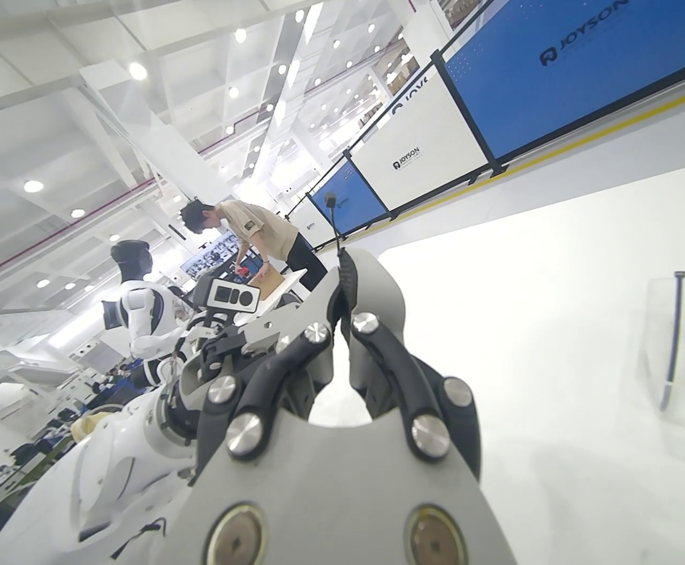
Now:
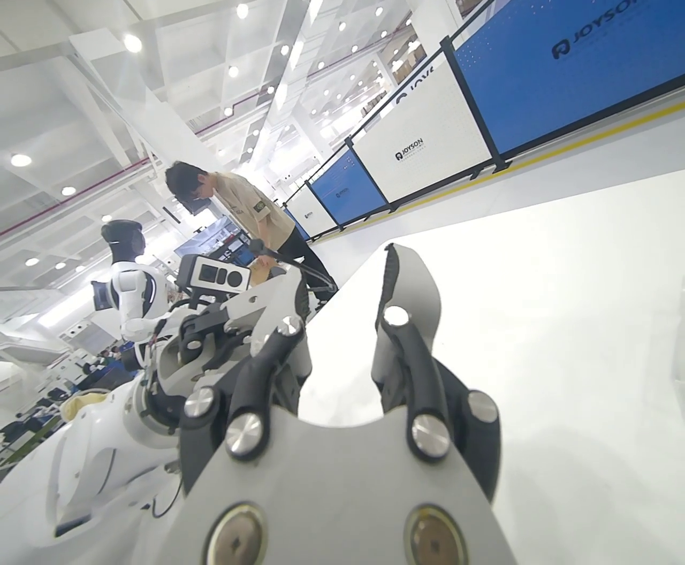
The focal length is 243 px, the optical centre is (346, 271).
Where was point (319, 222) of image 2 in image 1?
[321, 232]
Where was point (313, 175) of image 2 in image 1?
[314, 187]
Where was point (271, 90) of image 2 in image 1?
[270, 107]
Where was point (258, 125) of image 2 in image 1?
[258, 141]
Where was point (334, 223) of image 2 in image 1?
[336, 233]
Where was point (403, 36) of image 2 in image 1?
[395, 50]
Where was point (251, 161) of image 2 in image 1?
[253, 176]
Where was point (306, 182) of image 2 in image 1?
[307, 194]
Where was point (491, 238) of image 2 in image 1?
[485, 244]
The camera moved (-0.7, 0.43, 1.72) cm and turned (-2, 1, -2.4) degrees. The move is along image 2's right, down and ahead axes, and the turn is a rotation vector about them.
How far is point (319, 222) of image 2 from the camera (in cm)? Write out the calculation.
Same point in image 1: (321, 232)
Lens distortion: small
Without the rotation = (321, 232) rotated by (2, -1, 2.4) degrees = (318, 222)
Disparity in x = 318 − 319 = -1 px, too small to triangulate
Depth by eye ≈ 430.2 cm
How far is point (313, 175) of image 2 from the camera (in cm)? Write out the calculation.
Same point in image 1: (314, 187)
Lens distortion: small
Without the rotation = (314, 187) rotated by (2, -1, 2.4) degrees = (313, 176)
Disparity in y = 176 − 175 = 1 px, too small to triangulate
Depth by eye ≈ 355.2 cm
